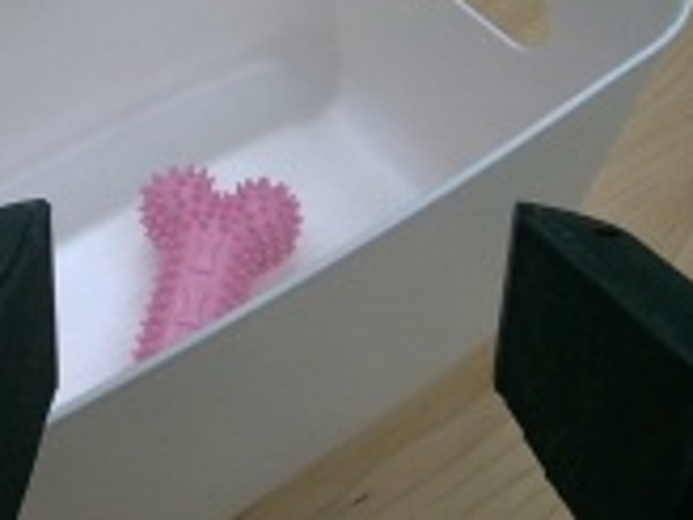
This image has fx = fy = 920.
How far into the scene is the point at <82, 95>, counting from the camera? I'd estimate 35 cm.
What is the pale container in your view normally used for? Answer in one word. Storage
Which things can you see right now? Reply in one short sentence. I can see a pink spiky bone-shaped toy, a pale bin, a wood-grain surface and two dark gripper jaws.
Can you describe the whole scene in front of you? I'm looking at a pale bin standing on a light wood-grain surface, with a pink, spiky, bone-shaped toy lying inside it. The two dark jaws of my gripper are at the left and right of the view, and the bin has a cut-out in its far side.
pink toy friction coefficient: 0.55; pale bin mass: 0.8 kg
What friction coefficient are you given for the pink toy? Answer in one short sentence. The pink toy's friction coefficient is given as 0.55.
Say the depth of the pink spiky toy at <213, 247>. The pink spiky toy at <213, 247> sits about 30 cm away.
